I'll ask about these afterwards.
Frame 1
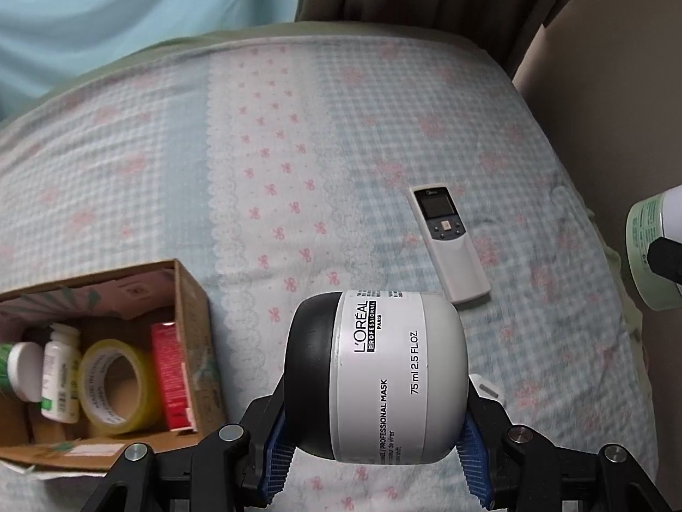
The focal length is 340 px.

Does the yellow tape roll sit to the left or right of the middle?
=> Left
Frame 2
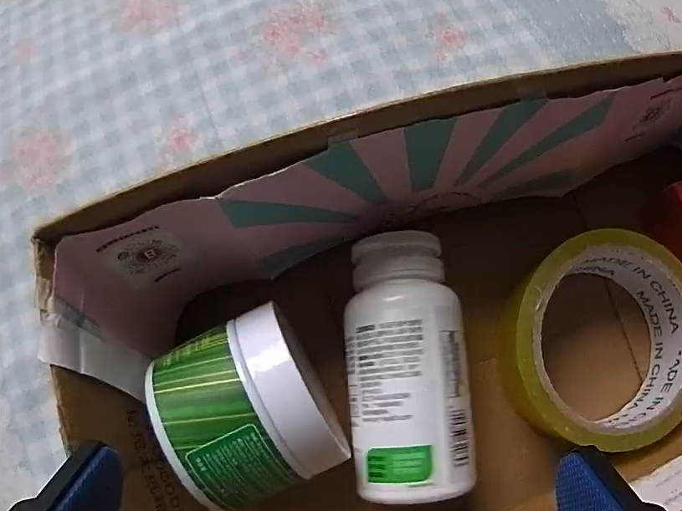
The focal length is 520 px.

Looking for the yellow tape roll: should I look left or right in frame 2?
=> Right
